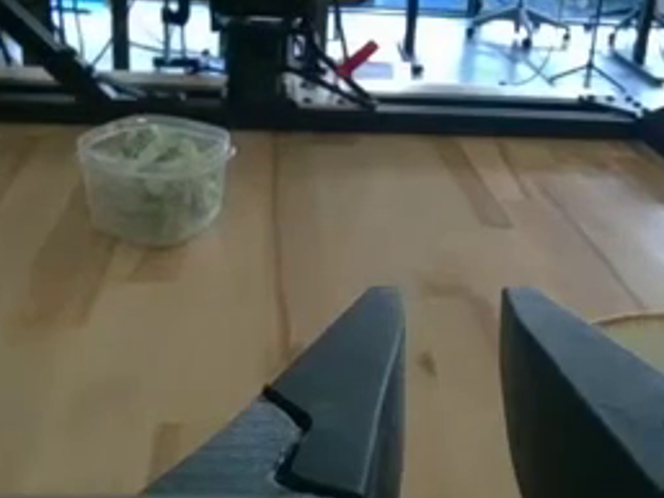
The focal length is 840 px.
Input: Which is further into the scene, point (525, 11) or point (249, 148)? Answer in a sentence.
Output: Point (525, 11) is deeper.
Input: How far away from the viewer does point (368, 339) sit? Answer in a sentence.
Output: It's about 8.9 cm away.
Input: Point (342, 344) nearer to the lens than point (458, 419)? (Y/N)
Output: Y
